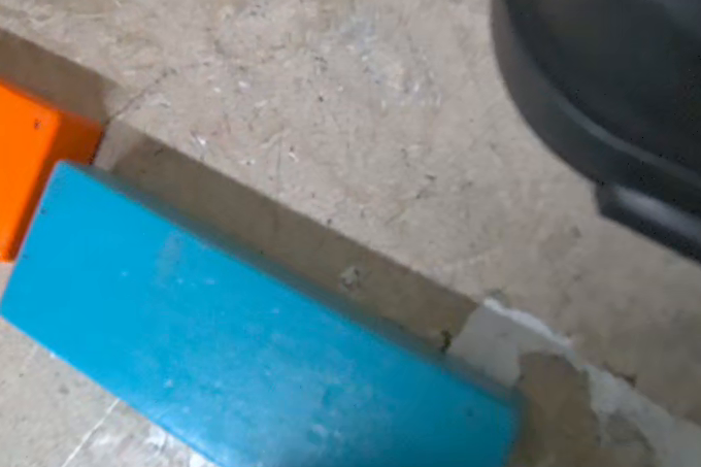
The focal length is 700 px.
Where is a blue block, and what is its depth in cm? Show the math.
Position in the image: (303, 393)
Opposite edges: (206, 457), (310, 287)
Size in pixels = √((310 - 206)² + (457 - 287)²) = 199 px
True size ≈ 3.0 cm
Distance = focal length × true size / size in pixels = 700 × 3.0 / 199 = 10.6 cm
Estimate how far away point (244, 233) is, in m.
0.130
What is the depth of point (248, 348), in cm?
10.9
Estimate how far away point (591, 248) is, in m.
0.110
